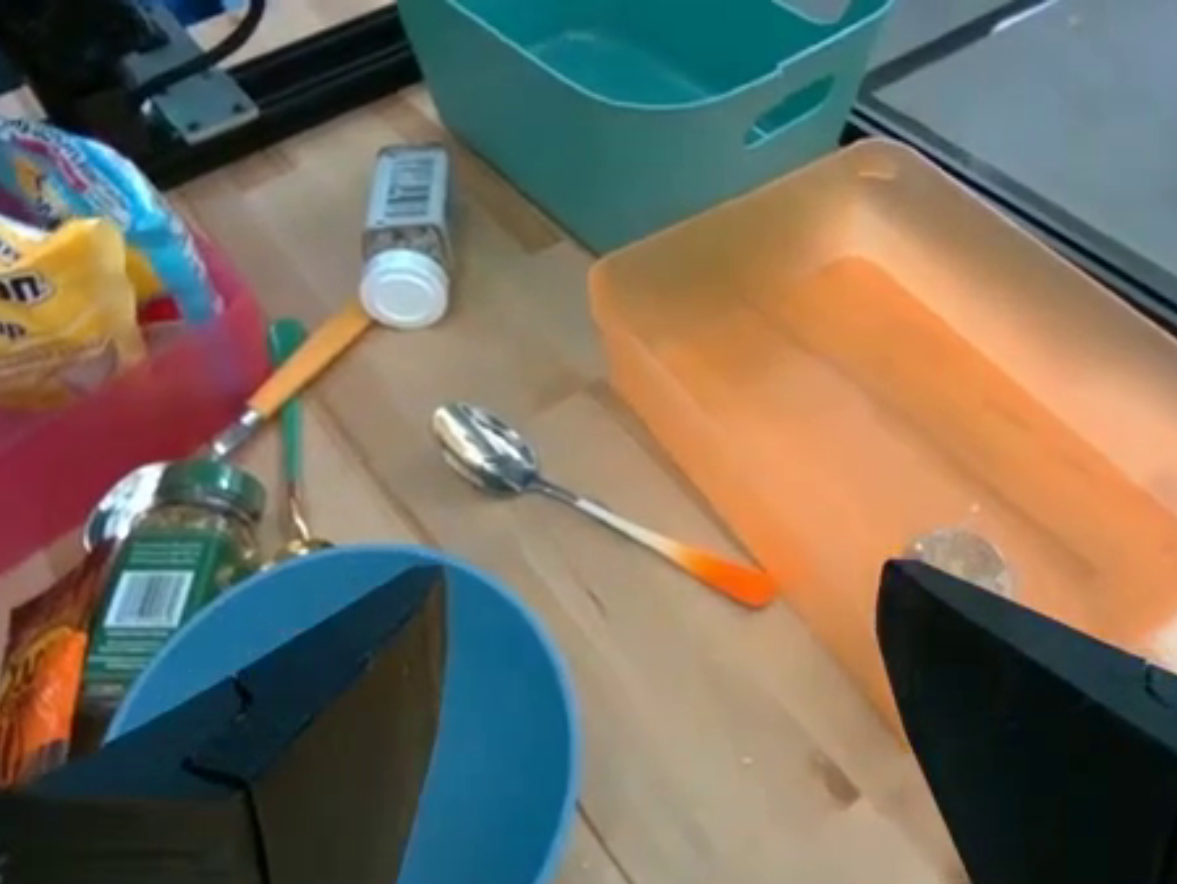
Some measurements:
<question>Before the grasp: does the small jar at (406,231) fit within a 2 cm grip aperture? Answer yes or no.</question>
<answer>No</answer>
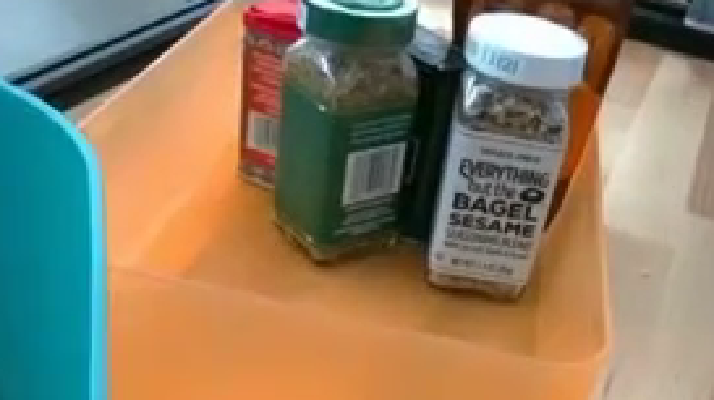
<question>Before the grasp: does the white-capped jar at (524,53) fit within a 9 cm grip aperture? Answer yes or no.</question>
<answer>Yes</answer>
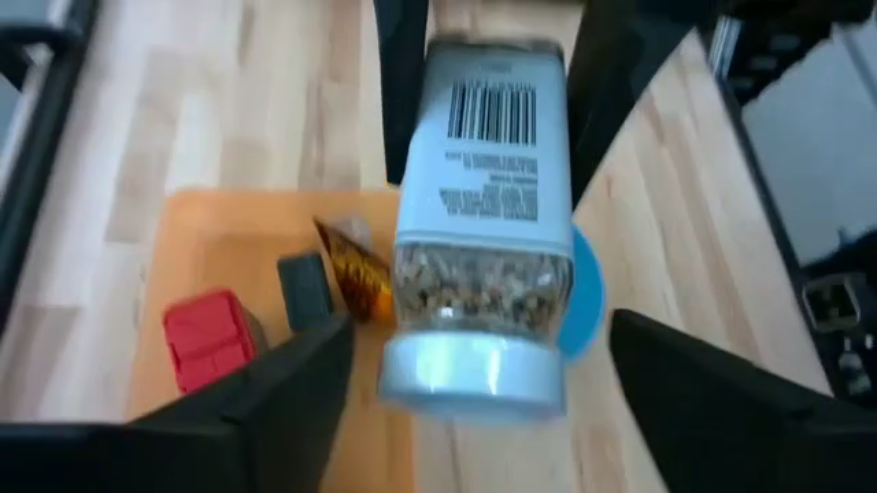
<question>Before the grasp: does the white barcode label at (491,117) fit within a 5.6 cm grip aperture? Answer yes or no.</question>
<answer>Yes</answer>
